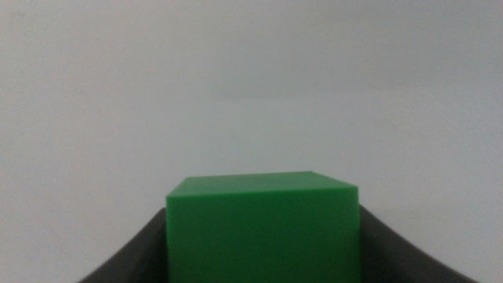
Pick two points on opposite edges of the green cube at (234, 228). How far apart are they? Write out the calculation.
Actual size ≈ 5.3 cm
Edges: (166, 230), (358, 226)
Size in pixels = √((358 − 166)² + (230 − 226)²) = 192 px
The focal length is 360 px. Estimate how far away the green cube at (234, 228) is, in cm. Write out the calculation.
Depth = focal length × actual size / size in pixels = 360 × 5.3 / 192 = 9.9 cm
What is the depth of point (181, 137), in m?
0.251
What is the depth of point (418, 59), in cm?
27.4
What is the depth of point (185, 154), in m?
0.250
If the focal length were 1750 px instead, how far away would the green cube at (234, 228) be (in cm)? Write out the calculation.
Depth = focal length × actual size / size in pixels = 1750 × 5.3 / 192 = 48.3 cm
